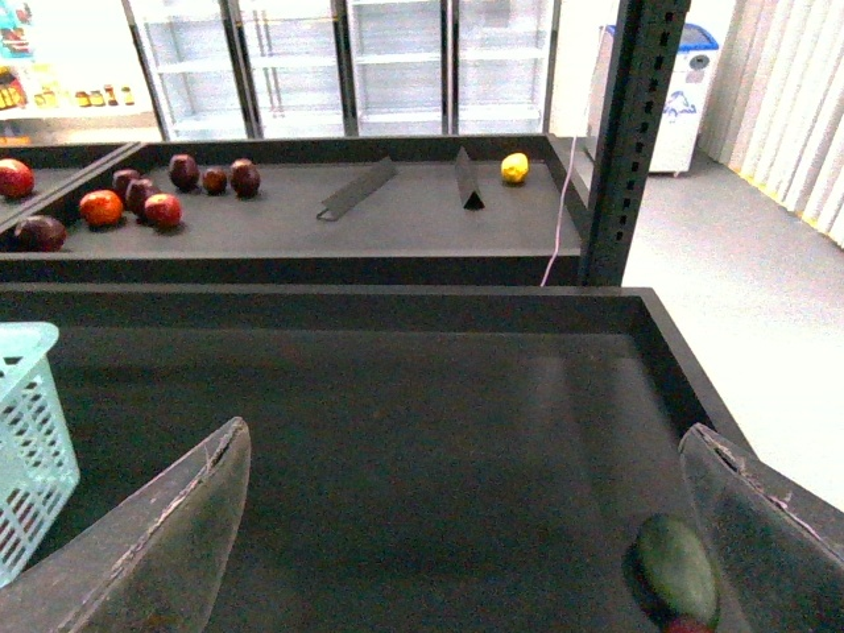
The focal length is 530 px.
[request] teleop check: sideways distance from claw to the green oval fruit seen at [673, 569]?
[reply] 20.2 cm right.
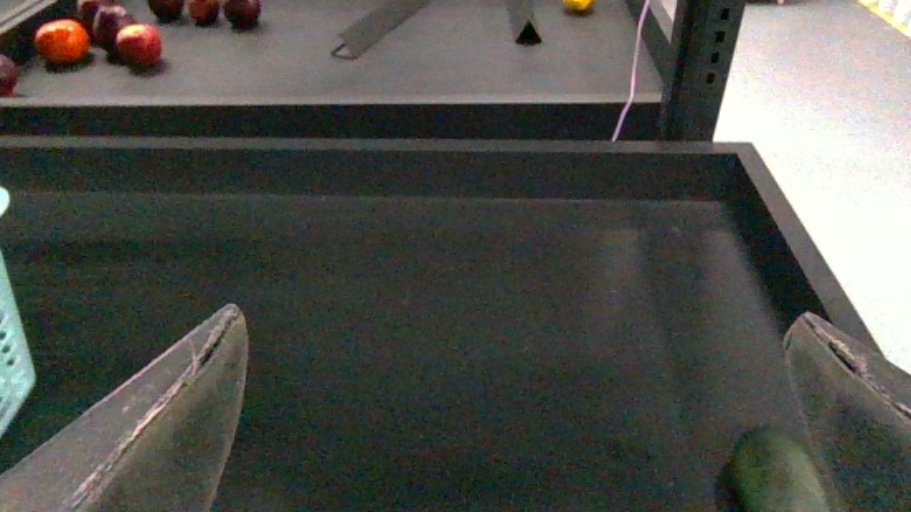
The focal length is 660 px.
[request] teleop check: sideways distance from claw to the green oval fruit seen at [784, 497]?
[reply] 20.6 cm right.
